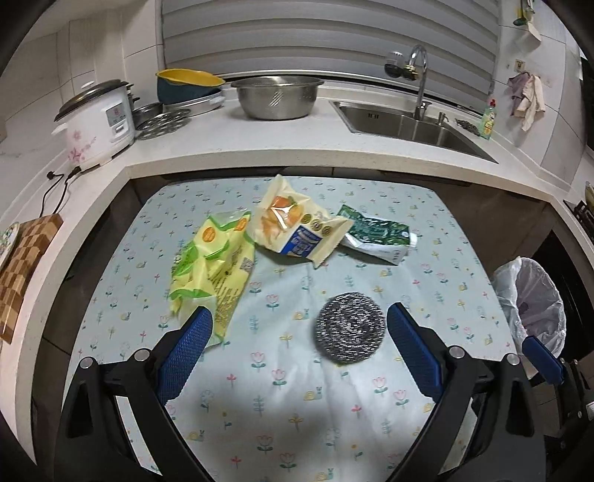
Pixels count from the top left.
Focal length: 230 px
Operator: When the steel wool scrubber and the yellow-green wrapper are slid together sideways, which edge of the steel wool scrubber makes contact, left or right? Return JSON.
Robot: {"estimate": "left"}
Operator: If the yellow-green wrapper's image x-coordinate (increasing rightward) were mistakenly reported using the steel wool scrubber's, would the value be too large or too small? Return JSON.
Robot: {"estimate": "too large"}
